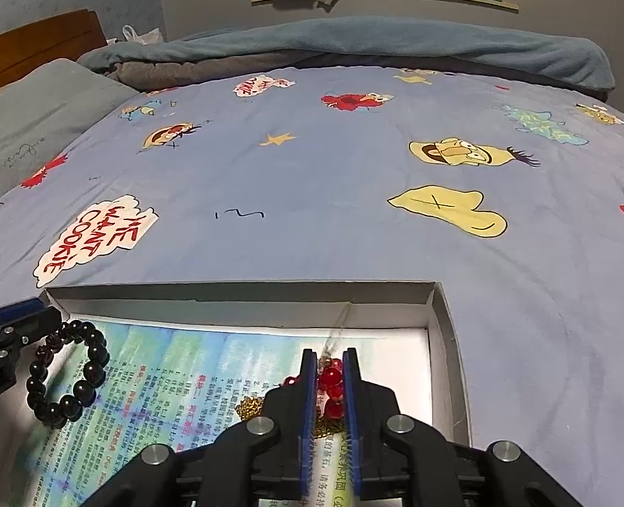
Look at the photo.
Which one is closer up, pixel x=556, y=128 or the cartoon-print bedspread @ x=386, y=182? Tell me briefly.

That's the cartoon-print bedspread @ x=386, y=182.

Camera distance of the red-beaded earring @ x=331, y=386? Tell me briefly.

The camera is 4.8 inches from the red-beaded earring @ x=331, y=386.

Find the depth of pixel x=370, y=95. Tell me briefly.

It's about 23.3 inches away.

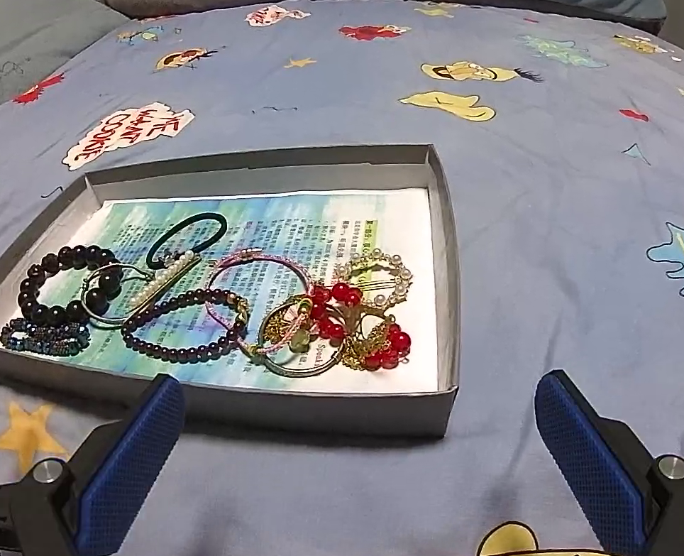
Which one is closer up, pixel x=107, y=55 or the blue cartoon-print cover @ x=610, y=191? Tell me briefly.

That's the blue cartoon-print cover @ x=610, y=191.

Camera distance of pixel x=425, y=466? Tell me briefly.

The camera is 6.2 inches from pixel x=425, y=466.

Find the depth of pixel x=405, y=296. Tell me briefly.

It's about 9.0 inches away.

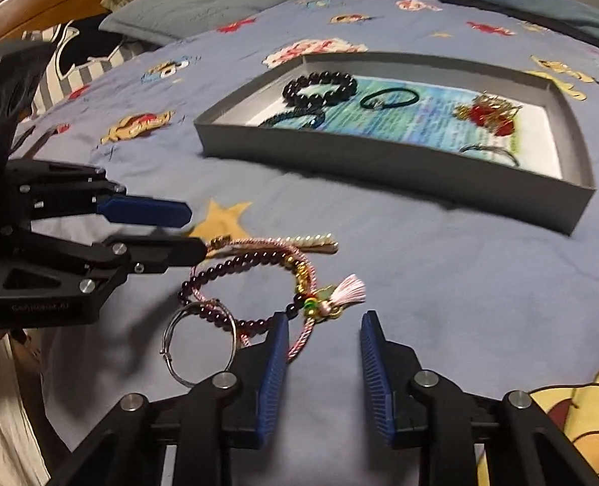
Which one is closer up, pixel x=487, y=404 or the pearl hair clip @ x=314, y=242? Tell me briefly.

That's pixel x=487, y=404.

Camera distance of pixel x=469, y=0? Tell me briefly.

The camera is 28.0 inches from pixel x=469, y=0.

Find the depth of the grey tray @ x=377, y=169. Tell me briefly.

It's about 7.0 inches away.

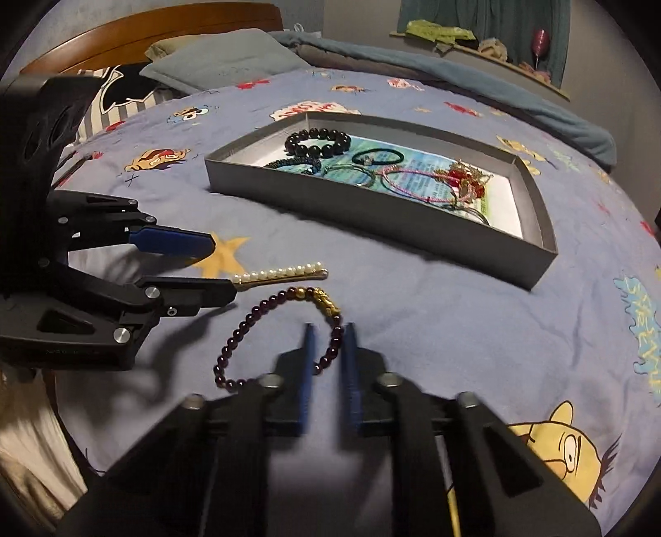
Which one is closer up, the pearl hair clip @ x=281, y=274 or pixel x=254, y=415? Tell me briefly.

That's pixel x=254, y=415.

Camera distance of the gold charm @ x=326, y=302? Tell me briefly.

The camera is 5.1 inches from the gold charm @ x=326, y=302.

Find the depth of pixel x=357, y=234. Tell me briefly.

It's about 6.6 inches away.

